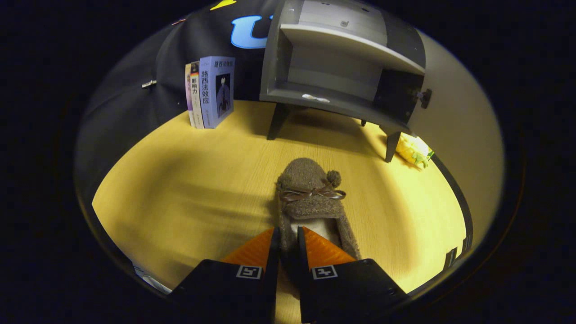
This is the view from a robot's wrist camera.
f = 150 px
[request] quick check: the spot at (260, 119) or the spot at (382, 201) closer to cam?
[reply] spot at (382, 201)
[request] Can you tell how far the spot at (170, 172) is from the camera, in inches? Digits only.
[reply] 8.8
[request] What's the z-distance of the spot at (182, 188) from the camera, in inches? Digits only.
[reply] 8.0
[request] What's the depth of the spot at (357, 71) in this frame, in inches? Digits only.
[reply] 15.4
